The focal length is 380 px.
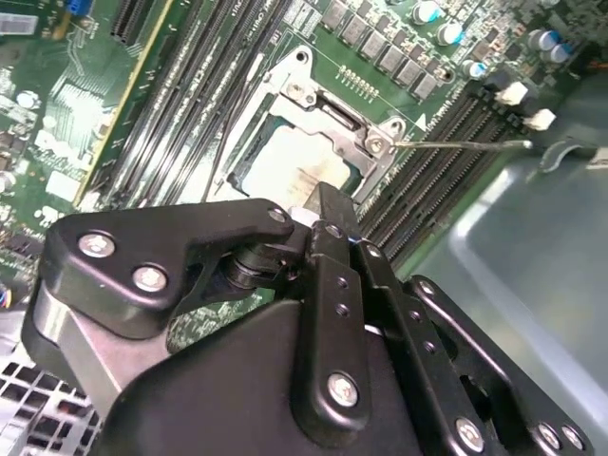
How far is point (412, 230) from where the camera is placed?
0.212m

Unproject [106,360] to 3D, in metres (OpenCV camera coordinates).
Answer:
(-0.033, 0.023, 0.063)

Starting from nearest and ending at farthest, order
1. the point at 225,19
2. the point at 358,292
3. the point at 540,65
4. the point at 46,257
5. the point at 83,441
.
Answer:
the point at 46,257 < the point at 358,292 < the point at 225,19 < the point at 540,65 < the point at 83,441

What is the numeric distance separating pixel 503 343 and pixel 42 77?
230 millimetres

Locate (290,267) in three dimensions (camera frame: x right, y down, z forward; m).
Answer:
(-0.004, 0.013, 0.115)

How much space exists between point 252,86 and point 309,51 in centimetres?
3.0

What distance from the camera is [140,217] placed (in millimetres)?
83

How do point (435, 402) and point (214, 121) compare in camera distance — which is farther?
point (214, 121)

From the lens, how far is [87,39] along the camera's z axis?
0.161 m

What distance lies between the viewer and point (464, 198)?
0.677ft

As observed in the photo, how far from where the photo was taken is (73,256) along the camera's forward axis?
0.212ft

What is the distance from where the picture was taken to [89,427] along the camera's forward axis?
23.8 centimetres

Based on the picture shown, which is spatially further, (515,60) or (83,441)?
(83,441)

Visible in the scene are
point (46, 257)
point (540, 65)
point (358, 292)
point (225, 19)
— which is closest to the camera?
point (46, 257)

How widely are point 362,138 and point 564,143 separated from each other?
9.5cm

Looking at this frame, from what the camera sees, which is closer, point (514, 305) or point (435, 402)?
point (435, 402)

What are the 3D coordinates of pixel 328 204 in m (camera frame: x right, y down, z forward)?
(0.010, -0.009, 0.152)

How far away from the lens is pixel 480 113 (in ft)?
0.602

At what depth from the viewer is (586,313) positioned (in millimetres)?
133

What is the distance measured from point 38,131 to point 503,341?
229mm

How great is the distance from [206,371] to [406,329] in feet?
0.155

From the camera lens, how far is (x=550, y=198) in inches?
6.76

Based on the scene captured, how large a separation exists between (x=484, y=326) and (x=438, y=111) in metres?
0.104
